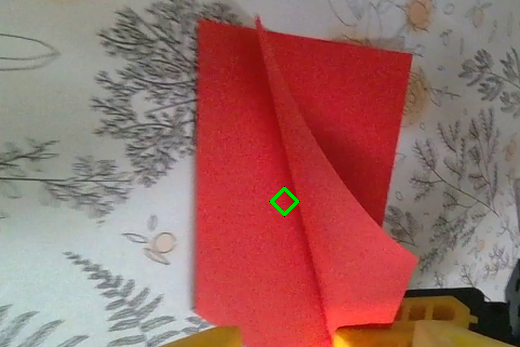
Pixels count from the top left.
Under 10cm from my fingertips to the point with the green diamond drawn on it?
Yes.
